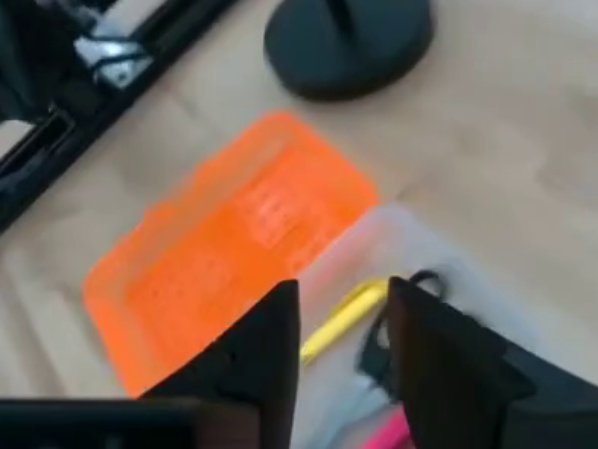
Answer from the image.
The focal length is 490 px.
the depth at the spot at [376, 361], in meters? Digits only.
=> 0.307
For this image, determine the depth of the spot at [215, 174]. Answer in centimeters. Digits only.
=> 41.3
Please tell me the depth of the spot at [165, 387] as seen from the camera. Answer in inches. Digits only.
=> 2.5
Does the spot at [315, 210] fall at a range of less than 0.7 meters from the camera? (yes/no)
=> yes
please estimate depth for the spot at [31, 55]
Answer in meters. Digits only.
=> 0.253
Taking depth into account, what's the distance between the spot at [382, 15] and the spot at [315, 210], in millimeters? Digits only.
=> 183
